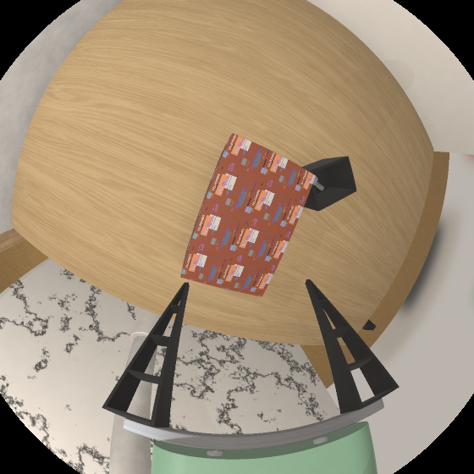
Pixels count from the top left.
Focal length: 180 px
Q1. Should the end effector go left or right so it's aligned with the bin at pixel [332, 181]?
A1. Right, I think.

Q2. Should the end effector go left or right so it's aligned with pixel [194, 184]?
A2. Left, I think.

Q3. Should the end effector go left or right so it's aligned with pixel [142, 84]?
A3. Left, I think.

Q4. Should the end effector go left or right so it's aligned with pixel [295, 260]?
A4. Right, I think.

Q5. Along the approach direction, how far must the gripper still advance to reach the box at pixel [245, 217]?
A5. 12 cm along the approach axis.

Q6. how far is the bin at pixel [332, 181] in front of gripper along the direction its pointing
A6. Close to 25 cm.

